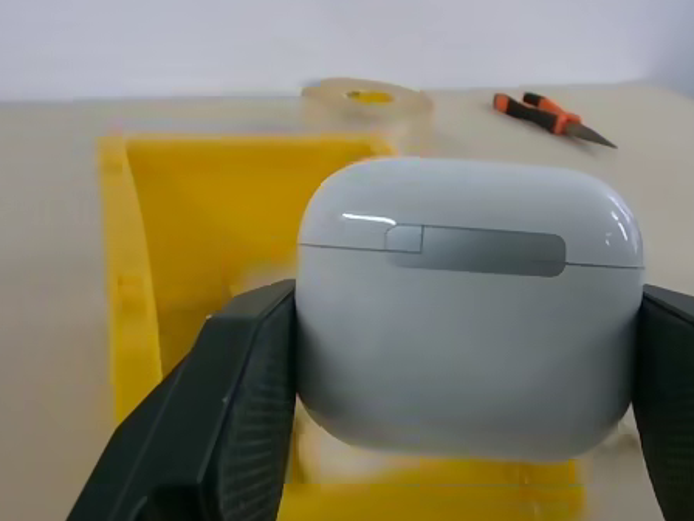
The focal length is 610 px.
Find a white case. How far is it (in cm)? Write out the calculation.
Location: (467, 300)
Opposite edges: (296, 299), (635, 318)
Size in the image = sqrt((635 - 296)**2 + (318 - 299)**2) = 340 px
Real size ~ 4.9 cm
Distance from the camera = focal length * real size / size in the image = 610 * 4.9 / 340 = 8.8 cm
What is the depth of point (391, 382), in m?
0.088
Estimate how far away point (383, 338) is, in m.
0.087
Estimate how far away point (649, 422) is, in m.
0.087
